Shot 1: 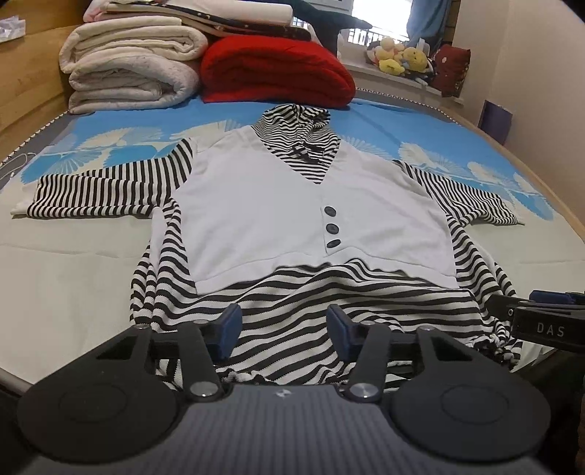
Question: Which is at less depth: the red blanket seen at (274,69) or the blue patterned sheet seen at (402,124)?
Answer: red blanket

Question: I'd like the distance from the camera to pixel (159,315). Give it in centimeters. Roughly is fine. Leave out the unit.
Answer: 23

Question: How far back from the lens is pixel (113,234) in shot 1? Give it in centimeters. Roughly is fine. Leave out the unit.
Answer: 34

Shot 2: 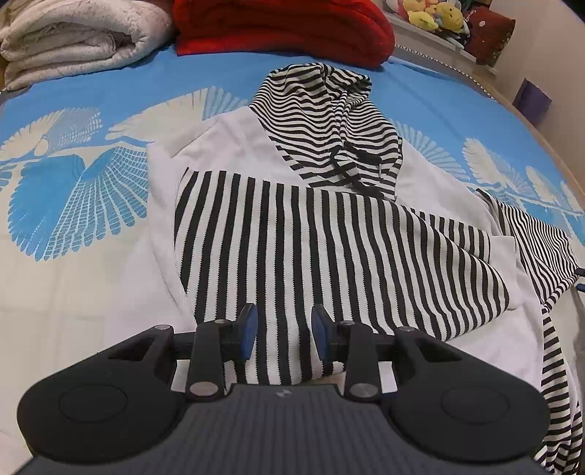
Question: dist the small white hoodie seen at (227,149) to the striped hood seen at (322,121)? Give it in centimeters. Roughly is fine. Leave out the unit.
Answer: 16

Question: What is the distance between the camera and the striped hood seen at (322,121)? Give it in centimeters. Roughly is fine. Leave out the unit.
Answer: 37

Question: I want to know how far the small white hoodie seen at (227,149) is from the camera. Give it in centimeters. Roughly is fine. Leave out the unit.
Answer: 29

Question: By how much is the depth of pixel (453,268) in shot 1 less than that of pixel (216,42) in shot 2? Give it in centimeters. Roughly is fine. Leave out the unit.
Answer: 13

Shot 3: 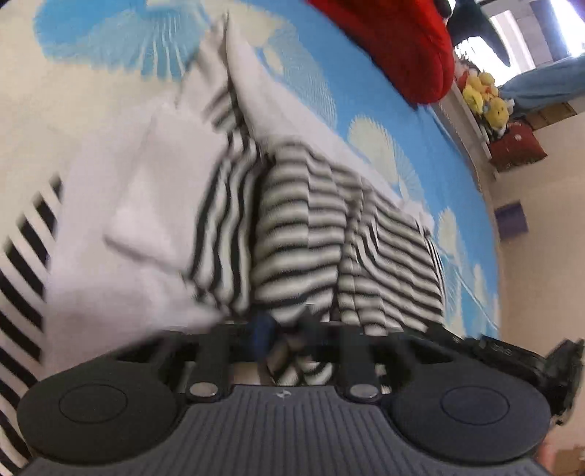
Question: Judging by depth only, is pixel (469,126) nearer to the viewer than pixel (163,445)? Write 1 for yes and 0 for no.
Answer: 0

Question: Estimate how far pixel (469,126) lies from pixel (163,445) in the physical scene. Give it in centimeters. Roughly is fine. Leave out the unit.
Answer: 154

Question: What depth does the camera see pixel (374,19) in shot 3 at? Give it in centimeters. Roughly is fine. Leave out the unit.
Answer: 45

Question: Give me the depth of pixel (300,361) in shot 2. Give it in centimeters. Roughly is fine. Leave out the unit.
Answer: 17

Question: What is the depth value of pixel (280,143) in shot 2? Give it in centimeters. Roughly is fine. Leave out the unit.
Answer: 32

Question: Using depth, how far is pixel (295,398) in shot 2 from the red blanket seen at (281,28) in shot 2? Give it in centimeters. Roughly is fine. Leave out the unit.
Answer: 70

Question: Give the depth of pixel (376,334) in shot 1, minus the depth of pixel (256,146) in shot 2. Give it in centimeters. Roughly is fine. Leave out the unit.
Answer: -21

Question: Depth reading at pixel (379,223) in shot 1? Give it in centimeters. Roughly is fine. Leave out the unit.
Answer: 43

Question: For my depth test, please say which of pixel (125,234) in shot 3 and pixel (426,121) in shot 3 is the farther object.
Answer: pixel (426,121) in shot 3

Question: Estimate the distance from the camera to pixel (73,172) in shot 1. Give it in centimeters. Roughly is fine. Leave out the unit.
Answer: 46

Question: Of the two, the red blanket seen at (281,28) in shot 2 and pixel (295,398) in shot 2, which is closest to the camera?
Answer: pixel (295,398) in shot 2

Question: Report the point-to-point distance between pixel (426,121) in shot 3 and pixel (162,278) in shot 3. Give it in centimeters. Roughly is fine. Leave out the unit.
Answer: 80

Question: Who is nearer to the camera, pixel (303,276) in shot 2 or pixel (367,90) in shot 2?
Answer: pixel (303,276) in shot 2

